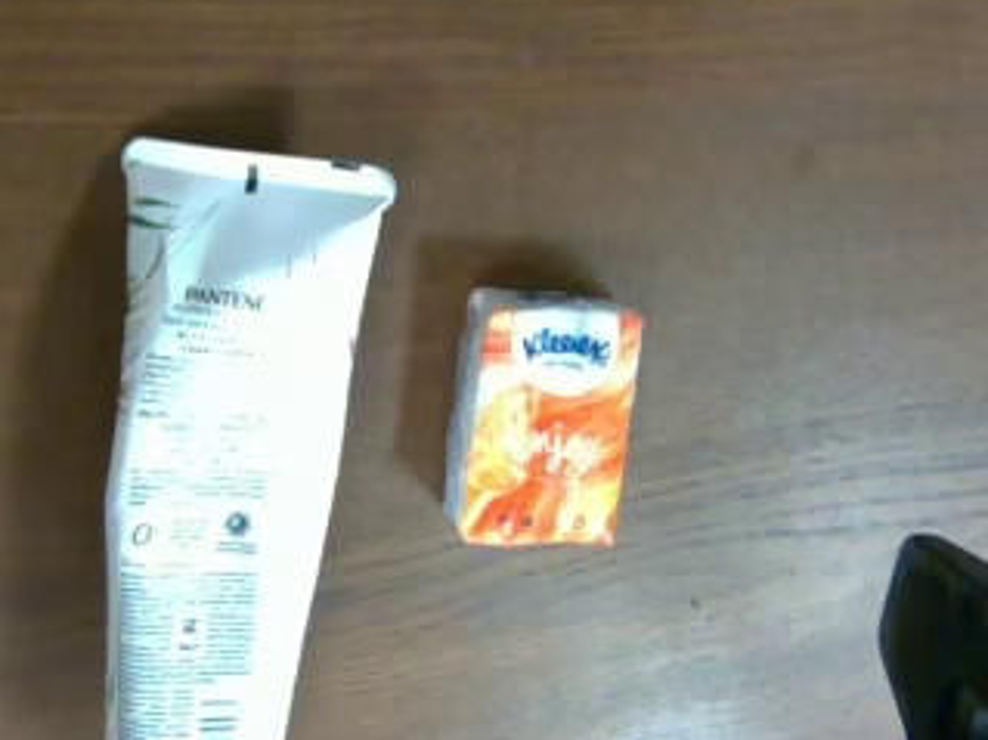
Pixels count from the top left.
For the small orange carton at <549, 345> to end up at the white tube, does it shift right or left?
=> left
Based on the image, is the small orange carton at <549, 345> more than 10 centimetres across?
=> no
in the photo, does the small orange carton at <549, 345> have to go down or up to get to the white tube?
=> up
